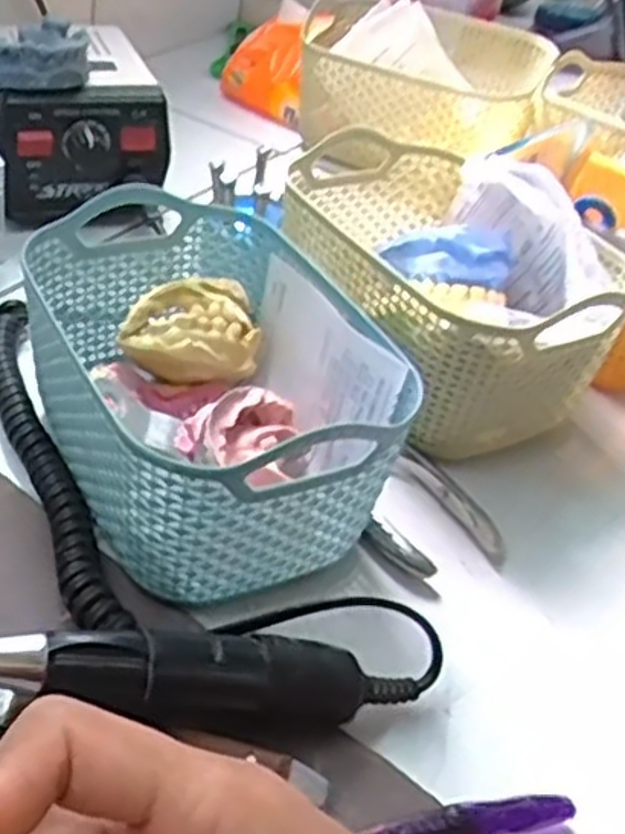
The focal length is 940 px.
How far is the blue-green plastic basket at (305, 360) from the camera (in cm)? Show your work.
Opposite edges: (191, 200), (191, 608)
True span ≈ 17.0 cm
Apparent span = 608 - 200 = 408 px
Distance from the camera = focal length × true span / apparent span = 940 × 17.0 / 408 = 39.2 cm
